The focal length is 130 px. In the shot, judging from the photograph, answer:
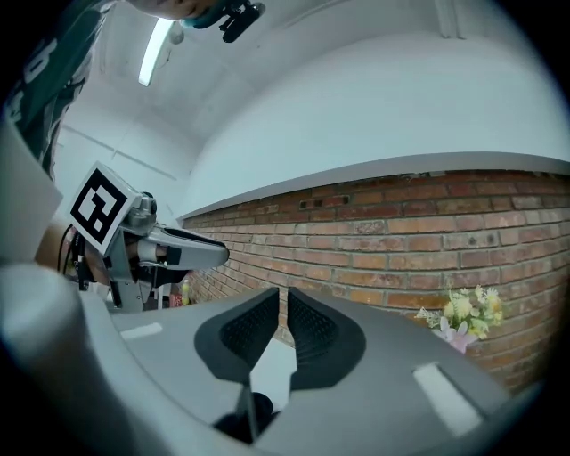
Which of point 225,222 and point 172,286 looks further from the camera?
point 172,286

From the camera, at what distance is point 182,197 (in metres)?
2.044

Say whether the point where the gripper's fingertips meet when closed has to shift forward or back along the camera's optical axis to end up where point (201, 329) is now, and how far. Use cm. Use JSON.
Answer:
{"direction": "back", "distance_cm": 5.8}

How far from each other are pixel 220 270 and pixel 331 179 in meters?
0.923

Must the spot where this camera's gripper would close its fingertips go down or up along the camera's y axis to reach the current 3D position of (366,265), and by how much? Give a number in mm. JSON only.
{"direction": "down", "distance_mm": 91}

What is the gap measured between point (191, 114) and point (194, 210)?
75.35 inches

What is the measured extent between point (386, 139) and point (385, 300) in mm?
507

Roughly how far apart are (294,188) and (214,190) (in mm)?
764

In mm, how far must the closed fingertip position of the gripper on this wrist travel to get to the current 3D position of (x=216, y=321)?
58

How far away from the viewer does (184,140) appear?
2.065 metres

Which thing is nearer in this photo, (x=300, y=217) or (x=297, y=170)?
(x=297, y=170)

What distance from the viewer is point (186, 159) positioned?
2148mm

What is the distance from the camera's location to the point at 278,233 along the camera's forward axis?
0.669 meters

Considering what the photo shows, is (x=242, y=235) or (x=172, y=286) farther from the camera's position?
(x=172, y=286)

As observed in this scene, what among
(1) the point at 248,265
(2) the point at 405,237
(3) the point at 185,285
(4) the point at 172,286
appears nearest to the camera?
(2) the point at 405,237

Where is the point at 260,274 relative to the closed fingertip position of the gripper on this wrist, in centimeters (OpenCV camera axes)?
(-11.6, 21.4, 55.3)

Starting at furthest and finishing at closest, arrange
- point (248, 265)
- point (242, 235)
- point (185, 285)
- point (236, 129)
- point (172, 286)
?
point (172, 286), point (236, 129), point (185, 285), point (242, 235), point (248, 265)

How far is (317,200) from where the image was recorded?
1.923ft

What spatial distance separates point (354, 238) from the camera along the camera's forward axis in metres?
0.448

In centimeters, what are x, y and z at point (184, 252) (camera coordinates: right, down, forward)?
(-10.5, 3.1, 12.1)

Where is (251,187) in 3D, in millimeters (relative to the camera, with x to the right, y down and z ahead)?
(-171, -184, 677)

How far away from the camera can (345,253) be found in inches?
17.98

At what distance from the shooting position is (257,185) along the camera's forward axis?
645 mm

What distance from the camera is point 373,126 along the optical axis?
0.358 m

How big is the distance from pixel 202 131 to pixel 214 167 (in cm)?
169.8

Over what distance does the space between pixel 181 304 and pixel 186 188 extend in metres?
1.857

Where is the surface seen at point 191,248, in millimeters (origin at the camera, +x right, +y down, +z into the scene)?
(-99, 27, 127)
